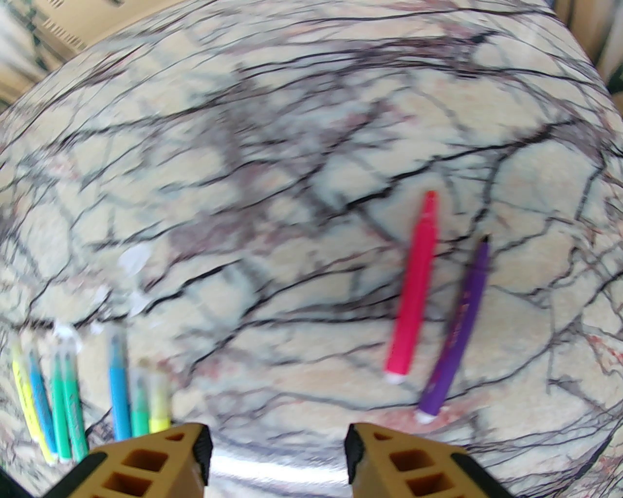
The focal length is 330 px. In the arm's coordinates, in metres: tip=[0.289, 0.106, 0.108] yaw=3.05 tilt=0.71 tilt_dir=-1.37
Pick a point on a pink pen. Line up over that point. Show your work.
Pink pen: at (414, 291)
Going straight down, the gripper lands at: (328, 363)
Offset right in the image ≈ 0.054 m
Offset up in the image ≈ 0.042 m
Image right, in the arm's axes = (cos(yaw), sin(yaw)) = (cos(3.05), sin(3.05)) = (-0.996, 0.091)
Image up, in the arm's axes = (-sin(yaw), cos(yaw)) = (-0.091, -0.996)
Move = offset right × image right + offset up × image up = 0.054 × (-0.996, 0.091) + 0.042 × (-0.091, -0.996) = (-0.058, -0.037) m
Goal = tip + move = (0.289, 0.106) + (-0.058, -0.037) = (0.231, 0.069) m
Length of the move = √((-0.058)² + (-0.037)²) = 0.069 m
Lined up to begin with (within 0.02 m)? 0.069 ≥ 0.02, so no
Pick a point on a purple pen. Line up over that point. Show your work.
Purple pen: at (457, 330)
Going straight down, the gripper lands at: (328, 363)
Offset right in the image ≈ 0.081 m
Offset up in the image ≈ 0.016 m
Image right, in the arm's axes = (cos(yaw), sin(yaw)) = (cos(3.05), sin(3.05)) = (-0.996, 0.091)
Image up, in the arm's axes = (-sin(yaw), cos(yaw)) = (-0.091, -0.996)
Move = offset right × image right + offset up × image up = 0.081 × (-0.996, 0.091) + 0.016 × (-0.091, -0.996) = (-0.082, -0.009) m
Goal = tip + move = (0.289, 0.106) + (-0.082, -0.009) = (0.207, 0.097) m
Length of the move = √((-0.082)² + (-0.009)²) = 0.082 m
Lined up to begin with (within 0.02 m)? 0.082 ≥ 0.02, so no
